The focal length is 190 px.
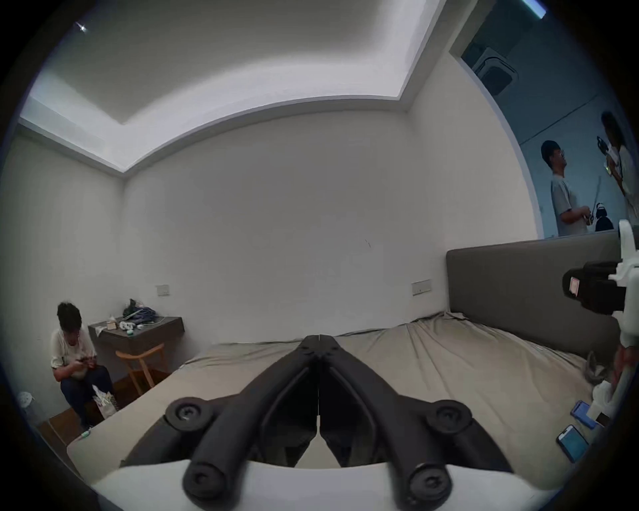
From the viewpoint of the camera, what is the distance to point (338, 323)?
1.325 metres

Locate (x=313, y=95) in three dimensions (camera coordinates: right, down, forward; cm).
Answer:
(-5.2, -136.8, 122.6)

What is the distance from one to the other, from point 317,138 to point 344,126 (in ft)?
0.901

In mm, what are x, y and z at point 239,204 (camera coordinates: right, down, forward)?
(-625, -401, 1355)

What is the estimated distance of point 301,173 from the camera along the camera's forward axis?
53.40 inches

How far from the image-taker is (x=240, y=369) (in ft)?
3.011

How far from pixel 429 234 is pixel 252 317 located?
1.526m

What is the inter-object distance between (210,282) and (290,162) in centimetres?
114.3

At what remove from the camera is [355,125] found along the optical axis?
4.476 ft

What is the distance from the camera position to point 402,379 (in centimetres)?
66.4

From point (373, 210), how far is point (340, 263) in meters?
0.473

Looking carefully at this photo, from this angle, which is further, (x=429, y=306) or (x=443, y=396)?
(x=429, y=306)

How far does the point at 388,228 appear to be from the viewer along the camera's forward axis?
4.396ft

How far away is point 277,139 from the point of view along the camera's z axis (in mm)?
1367

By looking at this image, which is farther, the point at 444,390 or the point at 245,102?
the point at 245,102

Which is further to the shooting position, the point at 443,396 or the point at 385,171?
the point at 385,171

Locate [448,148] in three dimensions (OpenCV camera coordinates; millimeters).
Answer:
(957, -798, 1042)

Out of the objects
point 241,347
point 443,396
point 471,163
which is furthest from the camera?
point 241,347

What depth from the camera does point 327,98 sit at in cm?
122.7

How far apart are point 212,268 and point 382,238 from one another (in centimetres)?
133.4

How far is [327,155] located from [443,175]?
3.083ft

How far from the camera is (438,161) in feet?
3.976

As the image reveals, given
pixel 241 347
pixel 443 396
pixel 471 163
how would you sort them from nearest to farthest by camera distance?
pixel 443 396, pixel 471 163, pixel 241 347
